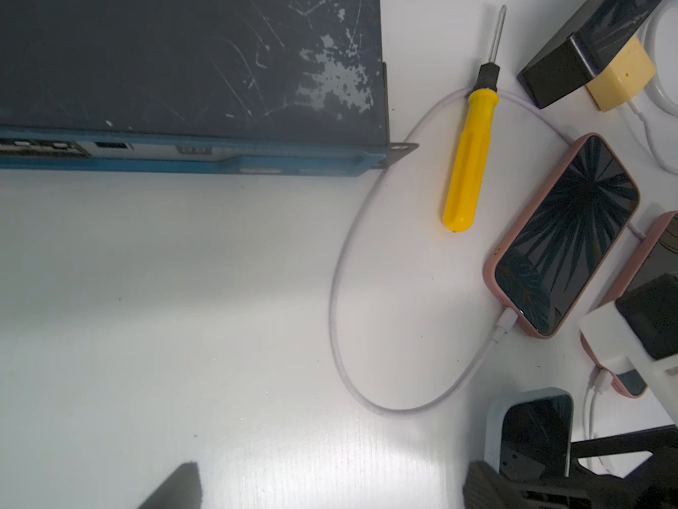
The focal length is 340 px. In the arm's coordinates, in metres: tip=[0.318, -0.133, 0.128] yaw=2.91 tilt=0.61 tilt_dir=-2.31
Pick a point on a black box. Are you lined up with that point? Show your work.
Black box: pixel (583, 38)
Spot straight below the gripper: (270, 384)
Offset right in the image: about 0.189 m
Offset up in the image: about 0.203 m
Image right, in the arm's axes = (cos(yaw), sin(yaw)) = (cos(2.91), sin(2.91)) = (-0.973, 0.230)
Image up, in the arm's axes = (-sin(yaw), cos(yaw)) = (-0.230, -0.973)
Move = offset right * image right + offset up * image up = 0.189 * (-0.973, 0.230) + 0.203 * (-0.230, -0.973) = (-0.231, -0.154) m
Goal = tip + move = (0.318, -0.133) + (-0.231, -0.154) = (0.087, -0.287) m
Distance to move = sqrt((-0.231)^2 + (-0.154)^2) = 0.278 m
Lined up (within 0.02 m)? 0.278 >= 0.02, so no
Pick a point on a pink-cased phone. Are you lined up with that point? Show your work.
Pink-cased phone: pixel (563, 232)
Spot straight below the gripper: (270, 384)
Offset right in the image: about 0.215 m
Offset up in the image: about 0.094 m
Image right, in the arm's axes = (cos(yaw), sin(yaw)) = (cos(2.91), sin(2.91)) = (-0.973, 0.230)
Image up, in the arm's axes = (-sin(yaw), cos(yaw)) = (-0.230, -0.973)
Move = offset right * image right + offset up * image up = 0.215 * (-0.973, 0.230) + 0.094 * (-0.230, -0.973) = (-0.231, -0.042) m
Goal = tip + move = (0.318, -0.133) + (-0.231, -0.042) = (0.087, -0.175) m
Distance to move = sqrt((-0.231)^2 + (-0.042)^2) = 0.235 m
Lined up (within 0.02 m)? 0.235 >= 0.02, so no
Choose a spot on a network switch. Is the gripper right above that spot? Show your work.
Network switch: pixel (110, 59)
Spot straight below the gripper: (270, 384)
Offset right in the image: about -0.074 m
Offset up in the image: about 0.140 m
Image right, in the arm's axes = (cos(yaw), sin(yaw)) = (cos(2.91), sin(2.91)) = (-0.973, 0.230)
Image up, in the arm's axes = (-sin(yaw), cos(yaw)) = (-0.230, -0.973)
Move = offset right * image right + offset up * image up = -0.074 * (-0.973, 0.230) + 0.140 * (-0.230, -0.973) = (0.040, -0.153) m
Goal = tip + move = (0.318, -0.133) + (0.040, -0.153) = (0.358, -0.286) m
Distance to move = sqrt(0.040^2 + (-0.153)^2) = 0.158 m
Lined up (within 0.02 m)? 0.158 >= 0.02, so no
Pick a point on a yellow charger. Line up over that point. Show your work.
Yellow charger: pixel (619, 76)
Spot straight below the gripper: (270, 384)
Offset right in the image: about 0.259 m
Offset up in the image: about 0.207 m
Image right, in the arm's axes = (cos(yaw), sin(yaw)) = (cos(2.91), sin(2.91)) = (-0.973, 0.230)
Image up, in the arm's axes = (-sin(yaw), cos(yaw)) = (-0.230, -0.973)
Move = offset right * image right + offset up * image up = 0.259 * (-0.973, 0.230) + 0.207 * (-0.230, -0.973) = (-0.300, -0.142) m
Goal = tip + move = (0.318, -0.133) + (-0.300, -0.142) = (0.018, -0.275) m
Distance to move = sqrt((-0.300)^2 + (-0.142)^2) = 0.332 m
Lined up before moving (within 0.02 m)? 0.332 >= 0.02, so no
